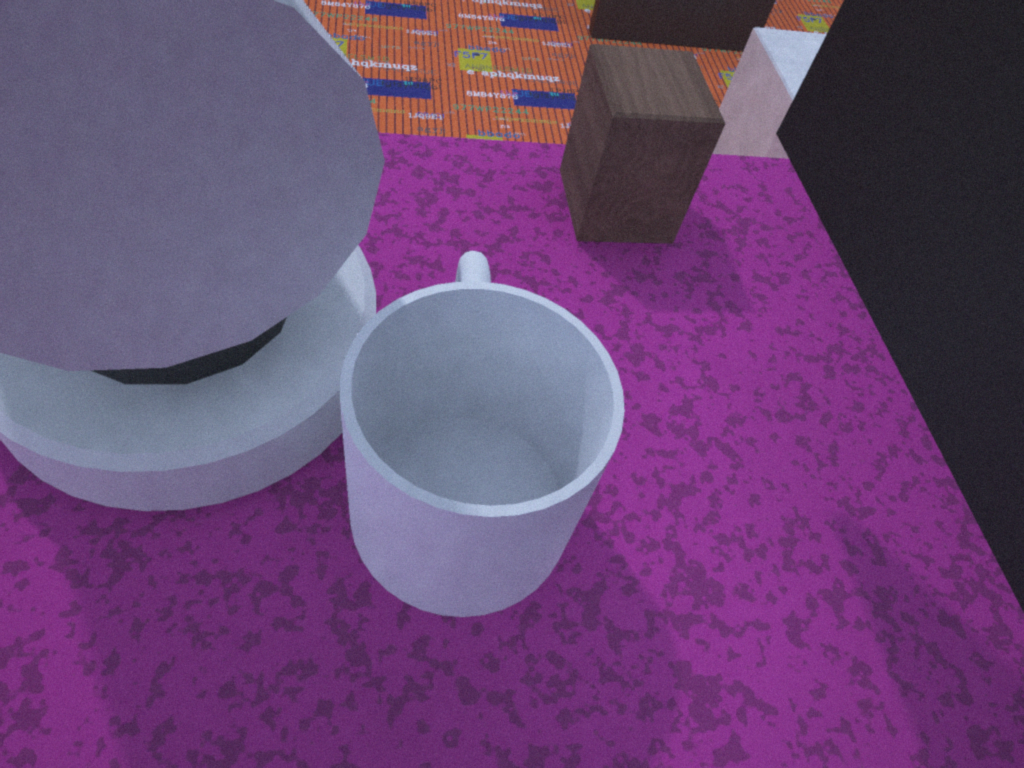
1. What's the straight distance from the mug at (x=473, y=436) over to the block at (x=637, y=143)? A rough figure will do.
6 in
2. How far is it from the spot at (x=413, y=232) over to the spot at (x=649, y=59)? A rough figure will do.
5 in
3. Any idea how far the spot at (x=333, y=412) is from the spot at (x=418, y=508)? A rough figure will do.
3 in
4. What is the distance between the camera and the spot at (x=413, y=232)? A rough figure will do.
13 in
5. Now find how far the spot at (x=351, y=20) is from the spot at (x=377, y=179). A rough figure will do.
75 in
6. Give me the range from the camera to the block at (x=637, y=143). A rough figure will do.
12 in
